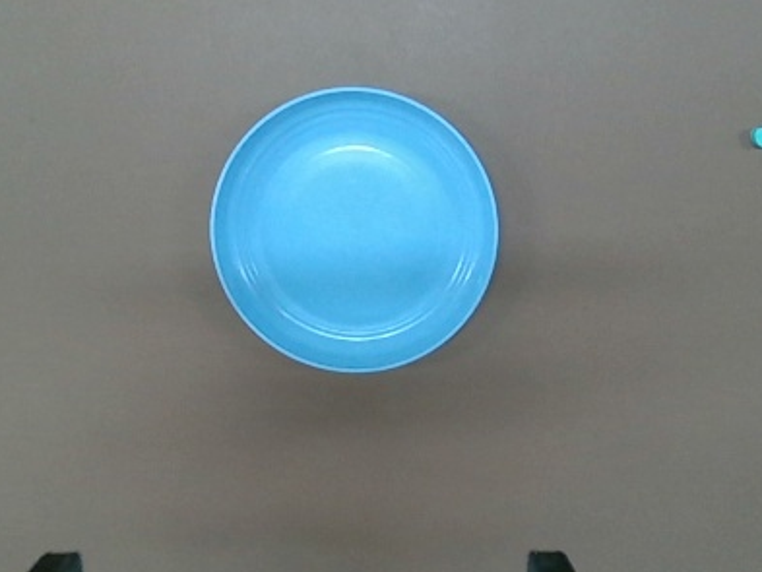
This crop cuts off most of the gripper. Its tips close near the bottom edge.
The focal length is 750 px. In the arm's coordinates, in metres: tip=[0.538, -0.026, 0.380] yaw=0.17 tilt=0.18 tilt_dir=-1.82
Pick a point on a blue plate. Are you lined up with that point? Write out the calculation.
Blue plate: at (355, 225)
Going straight down, the gripper lands at: (380, 235)
Offset right in the image ≈ -0.017 m
Offset up in the image ≈ 0.007 m
Image right, in the arm's axes = (cos(yaw), sin(yaw)) = (cos(0.17), sin(0.17)) = (0.986, 0.169)
Image up, in the arm's axes = (-sin(yaw), cos(yaw)) = (-0.169, 0.986)
Move = offset right × image right + offset up × image up = -0.017 × (0.986, 0.169) + 0.007 × (-0.169, 0.986) = (-0.018, 0.004) m
Goal = tip + move = (0.538, -0.026) + (-0.018, 0.004) = (0.520, -0.022) m
Length of the move = √((-0.018)² + 0.004²) = 0.018 m
Lined up (within 0.02 m)? 0.018 < 0.02, so yes
